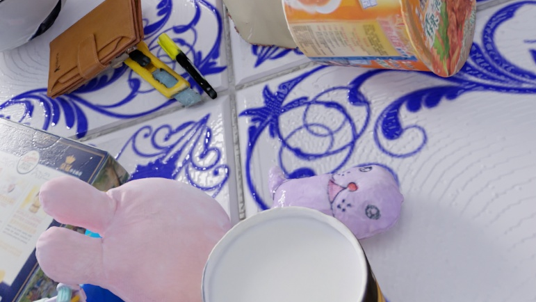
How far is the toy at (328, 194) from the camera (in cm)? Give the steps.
Edge pixels: (272, 203), (403, 200)
Actual size across the line of sight ~ 9.8 cm
Size in the image = sqrt((403 - 272)**2 + (203 - 200)**2) = 131 px
Focal length ~ 640 px
Distance = focal length * actual size / size in the image = 640 * 9.8 / 131 = 47.9 cm
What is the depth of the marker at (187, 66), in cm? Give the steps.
Edge pixels: (159, 35), (216, 97)
Actual size across the line of sight ~ 8.8 cm
Size in the image = sqrt((216 - 159)**2 + (97 - 35)**2) = 84 px
Distance = focal length * actual size / size in the image = 640 * 8.8 / 84 = 67.0 cm
